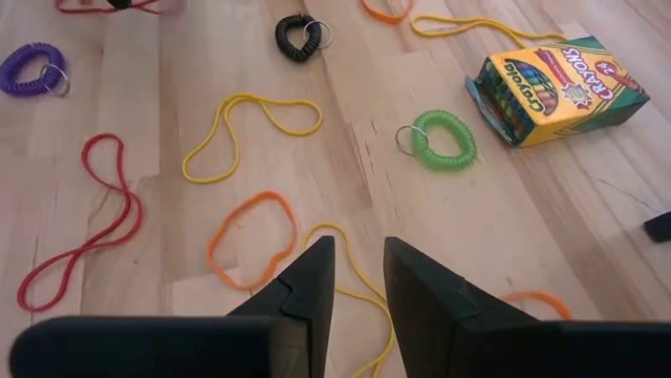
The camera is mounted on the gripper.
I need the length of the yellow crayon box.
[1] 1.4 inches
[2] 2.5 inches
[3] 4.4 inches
[3] 4.4 inches
